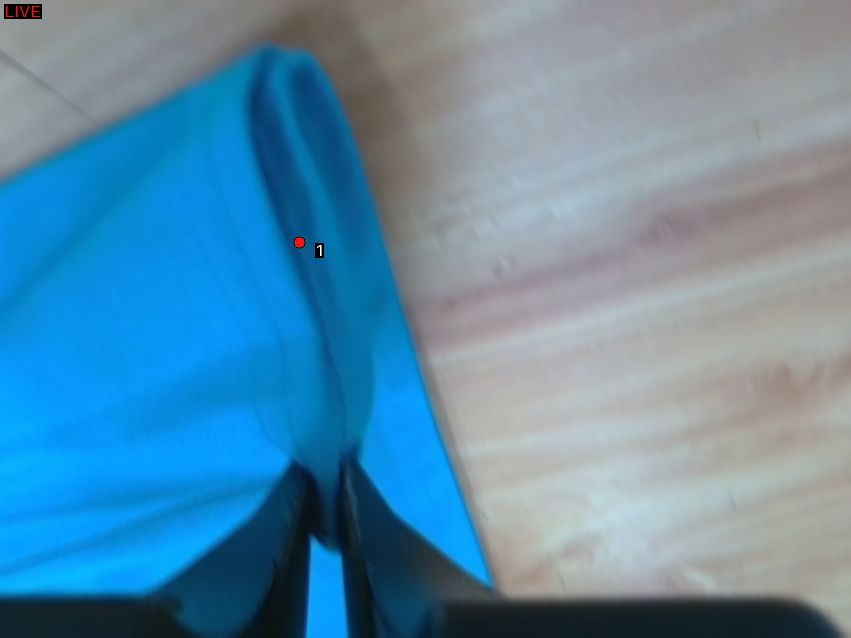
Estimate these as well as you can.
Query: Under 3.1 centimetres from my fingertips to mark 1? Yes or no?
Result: no
